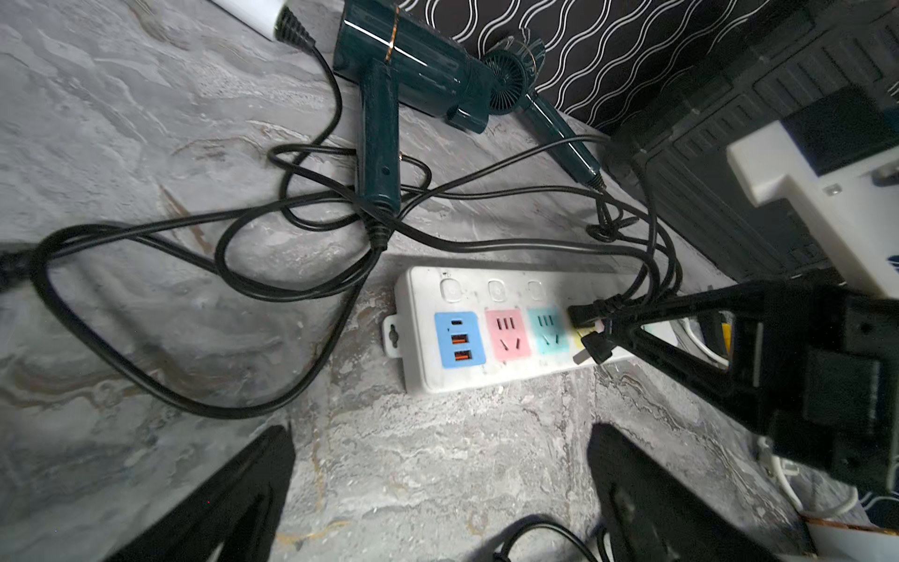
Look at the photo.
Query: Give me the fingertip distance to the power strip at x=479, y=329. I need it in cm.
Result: Around 12.4 cm
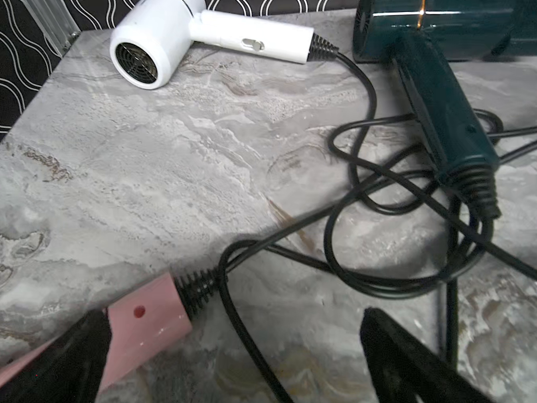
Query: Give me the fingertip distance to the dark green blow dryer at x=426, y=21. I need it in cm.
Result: Around 26.7 cm
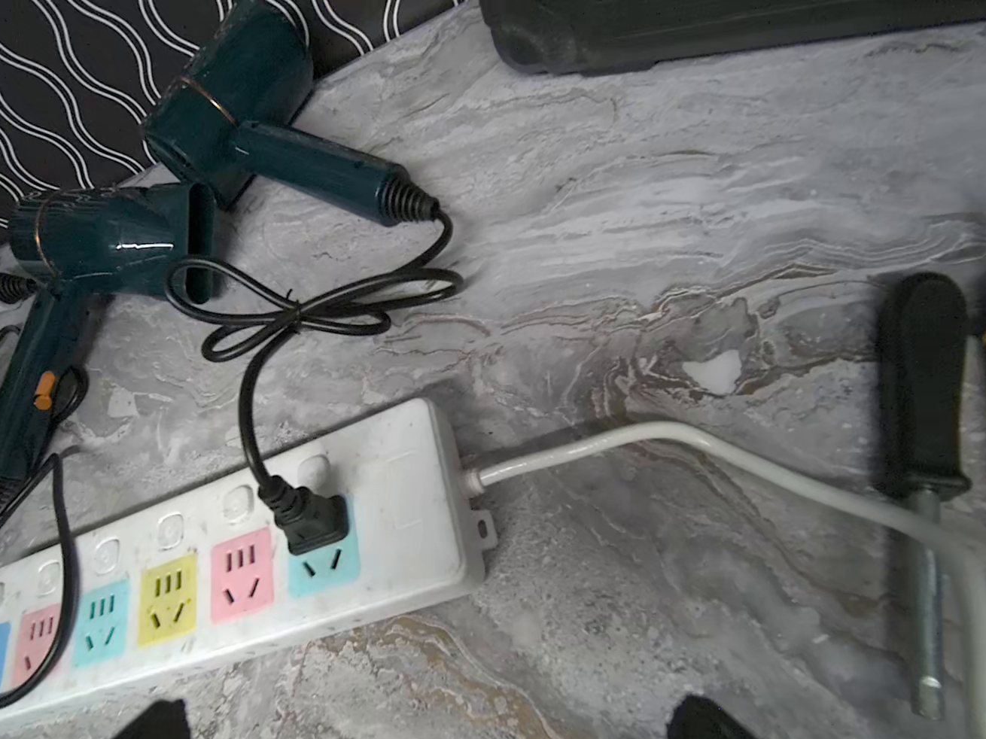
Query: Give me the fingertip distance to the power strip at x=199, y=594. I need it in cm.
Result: Around 17.8 cm
